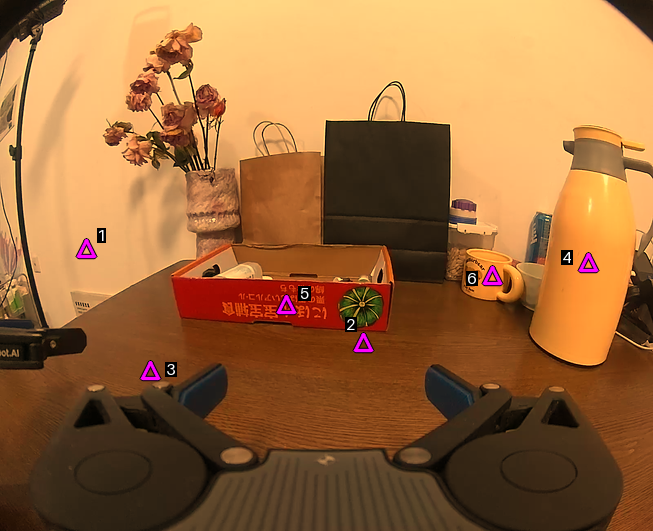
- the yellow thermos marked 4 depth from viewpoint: 26 cm
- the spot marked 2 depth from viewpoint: 39 cm
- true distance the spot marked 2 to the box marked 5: 12 cm
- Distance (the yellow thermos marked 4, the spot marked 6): 23 cm
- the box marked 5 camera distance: 41 cm
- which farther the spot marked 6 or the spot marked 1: The spot marked 1
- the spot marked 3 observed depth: 32 cm
